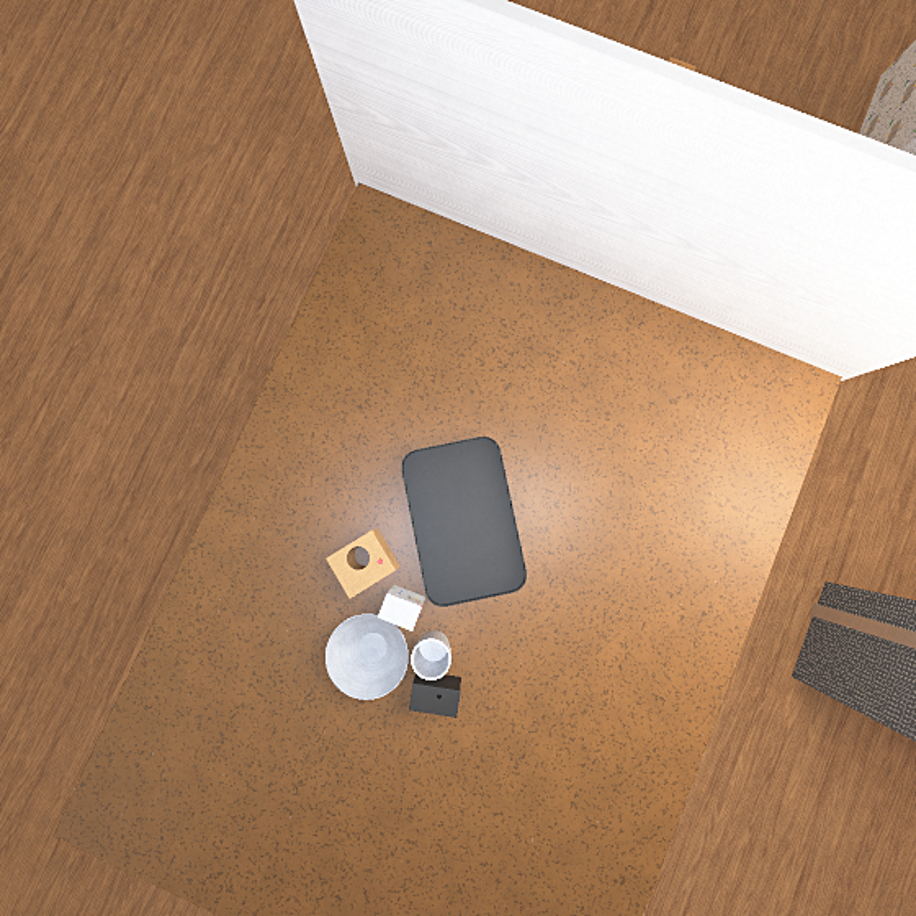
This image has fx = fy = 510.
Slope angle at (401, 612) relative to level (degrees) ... 0
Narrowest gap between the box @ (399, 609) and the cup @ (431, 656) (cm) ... 2.7
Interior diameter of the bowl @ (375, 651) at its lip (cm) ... 15.4
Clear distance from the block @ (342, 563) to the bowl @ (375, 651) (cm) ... 3.4
